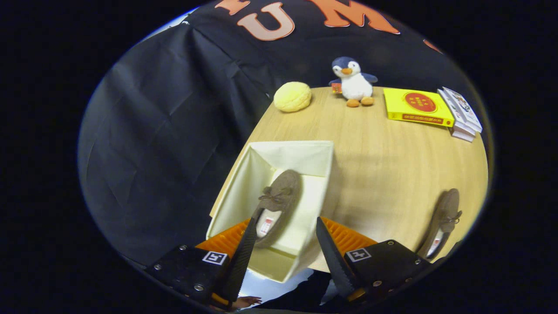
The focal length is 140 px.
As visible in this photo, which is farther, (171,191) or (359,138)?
(171,191)

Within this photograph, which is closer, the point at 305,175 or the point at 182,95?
the point at 305,175

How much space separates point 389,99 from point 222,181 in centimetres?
108.2

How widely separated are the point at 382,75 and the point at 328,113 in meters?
0.408

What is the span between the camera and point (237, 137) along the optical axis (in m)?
1.023

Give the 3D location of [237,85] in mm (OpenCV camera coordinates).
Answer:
(-315, -605, 817)

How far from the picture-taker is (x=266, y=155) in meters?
0.334

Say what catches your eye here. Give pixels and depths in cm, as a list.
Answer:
- wooden counter (392, 175): 28.9 cm

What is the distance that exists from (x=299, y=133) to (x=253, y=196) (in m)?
0.309

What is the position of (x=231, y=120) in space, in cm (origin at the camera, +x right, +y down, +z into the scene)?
(-37.2, -35.7, 94.7)

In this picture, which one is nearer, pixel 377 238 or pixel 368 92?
pixel 377 238

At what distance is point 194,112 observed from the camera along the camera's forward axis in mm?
693

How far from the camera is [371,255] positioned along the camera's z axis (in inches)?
2.23

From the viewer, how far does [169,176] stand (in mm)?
618

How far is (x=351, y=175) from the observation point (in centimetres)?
34.6

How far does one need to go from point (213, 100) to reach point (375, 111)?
2.978ft

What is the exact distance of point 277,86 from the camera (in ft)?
3.056

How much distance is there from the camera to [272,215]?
1.061 feet
